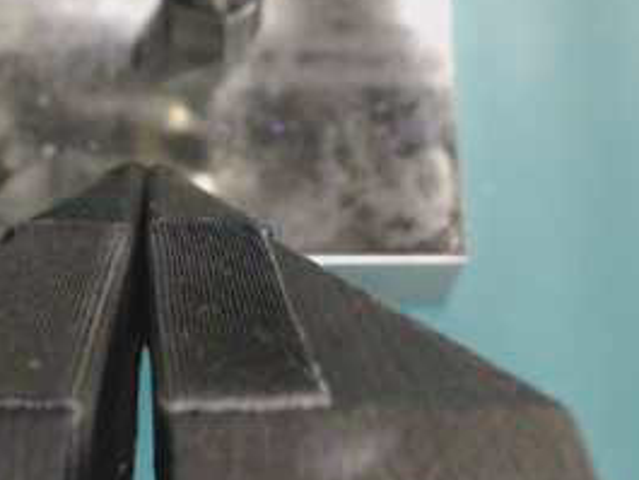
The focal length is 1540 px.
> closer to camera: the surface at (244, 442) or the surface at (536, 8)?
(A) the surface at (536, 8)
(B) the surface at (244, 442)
B
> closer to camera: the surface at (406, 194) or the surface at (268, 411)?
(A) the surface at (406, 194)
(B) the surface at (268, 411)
B
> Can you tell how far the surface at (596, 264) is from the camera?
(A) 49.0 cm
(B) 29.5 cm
B
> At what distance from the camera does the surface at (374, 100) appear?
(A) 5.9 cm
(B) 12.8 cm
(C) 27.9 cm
C
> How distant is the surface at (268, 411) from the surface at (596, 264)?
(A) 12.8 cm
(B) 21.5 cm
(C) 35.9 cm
B
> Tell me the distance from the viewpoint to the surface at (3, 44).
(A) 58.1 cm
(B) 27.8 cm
B
